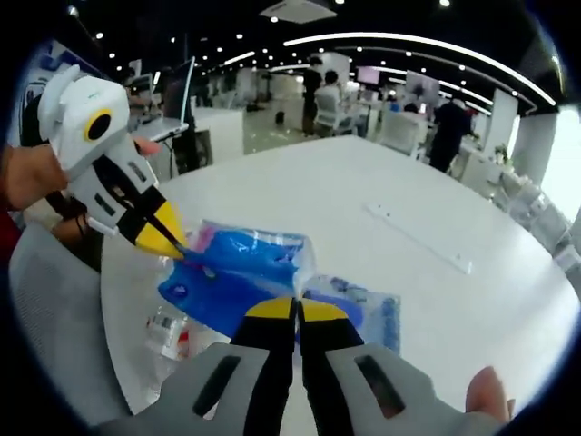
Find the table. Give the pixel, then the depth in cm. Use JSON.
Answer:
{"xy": [380, 200], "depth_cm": 45.8}

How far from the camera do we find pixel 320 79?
2.76 meters

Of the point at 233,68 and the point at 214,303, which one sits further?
the point at 233,68

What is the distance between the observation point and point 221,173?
54.5cm

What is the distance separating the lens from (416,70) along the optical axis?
3.02 metres

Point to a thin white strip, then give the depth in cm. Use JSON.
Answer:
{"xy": [418, 238], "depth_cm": 34.6}

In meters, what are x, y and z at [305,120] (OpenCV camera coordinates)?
(0.208, -1.792, 3.356)

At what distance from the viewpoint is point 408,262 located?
0.971ft

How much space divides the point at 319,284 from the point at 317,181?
32.7cm

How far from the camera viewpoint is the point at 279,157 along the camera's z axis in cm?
65.6

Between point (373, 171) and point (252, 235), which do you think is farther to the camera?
point (373, 171)

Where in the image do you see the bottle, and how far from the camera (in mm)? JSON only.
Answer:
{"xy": [168, 331], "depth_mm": 141}

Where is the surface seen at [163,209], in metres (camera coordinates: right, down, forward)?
(-0.117, -0.005, 0.145)

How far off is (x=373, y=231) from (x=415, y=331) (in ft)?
0.70

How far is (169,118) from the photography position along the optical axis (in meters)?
0.58

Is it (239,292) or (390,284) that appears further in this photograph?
(390,284)

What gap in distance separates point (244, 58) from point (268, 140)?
289.1 cm

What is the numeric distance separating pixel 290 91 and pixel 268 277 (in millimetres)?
5065

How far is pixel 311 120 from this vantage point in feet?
10.68

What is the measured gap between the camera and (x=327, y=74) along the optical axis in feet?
8.28
